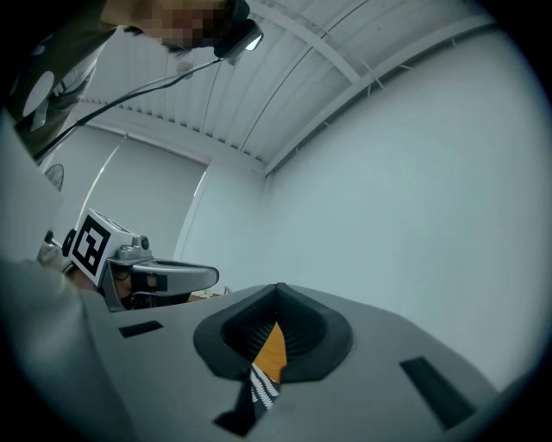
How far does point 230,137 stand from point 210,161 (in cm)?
49.4

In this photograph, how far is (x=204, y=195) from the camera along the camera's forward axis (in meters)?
1.62

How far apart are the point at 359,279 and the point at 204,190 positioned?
1911 millimetres

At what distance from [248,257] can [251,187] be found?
3.508 ft

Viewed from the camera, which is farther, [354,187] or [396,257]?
[354,187]

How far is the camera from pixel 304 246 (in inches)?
42.50

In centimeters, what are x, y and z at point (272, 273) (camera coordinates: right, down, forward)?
(-5.6, 56.8, 133.9)

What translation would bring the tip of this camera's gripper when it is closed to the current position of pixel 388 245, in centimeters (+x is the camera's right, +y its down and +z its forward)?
(57.2, 7.6, 43.2)

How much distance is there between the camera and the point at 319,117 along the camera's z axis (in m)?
1.16

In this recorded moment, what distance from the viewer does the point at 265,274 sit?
4.733ft

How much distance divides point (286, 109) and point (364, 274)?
1.79 metres

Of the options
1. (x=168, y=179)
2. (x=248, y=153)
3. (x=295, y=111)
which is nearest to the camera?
(x=295, y=111)

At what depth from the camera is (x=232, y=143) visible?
1.86 m

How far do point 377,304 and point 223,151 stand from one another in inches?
96.56

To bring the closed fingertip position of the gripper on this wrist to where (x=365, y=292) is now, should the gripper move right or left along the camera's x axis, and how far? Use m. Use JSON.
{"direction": "right", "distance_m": 0.475}

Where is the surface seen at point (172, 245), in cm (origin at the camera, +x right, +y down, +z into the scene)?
(-134.4, 32.6, 140.2)

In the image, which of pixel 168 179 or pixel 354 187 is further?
pixel 168 179

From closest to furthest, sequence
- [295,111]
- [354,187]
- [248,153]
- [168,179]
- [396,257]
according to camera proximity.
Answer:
[396,257]
[354,187]
[295,111]
[168,179]
[248,153]

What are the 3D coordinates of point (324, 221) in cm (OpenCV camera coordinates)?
(36.7, 0.9, 97.5)

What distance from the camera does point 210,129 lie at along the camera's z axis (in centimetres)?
162.8

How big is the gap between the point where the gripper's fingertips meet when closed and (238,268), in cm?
167.0

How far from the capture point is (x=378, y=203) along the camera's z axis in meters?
0.65

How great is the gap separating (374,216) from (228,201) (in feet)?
5.57

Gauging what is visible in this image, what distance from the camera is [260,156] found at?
6.738 ft

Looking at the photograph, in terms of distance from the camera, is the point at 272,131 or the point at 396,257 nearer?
the point at 396,257

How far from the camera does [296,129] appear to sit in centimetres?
151.1

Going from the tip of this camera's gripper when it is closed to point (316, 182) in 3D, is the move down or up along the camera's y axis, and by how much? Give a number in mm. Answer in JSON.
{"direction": "up", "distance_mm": 413}
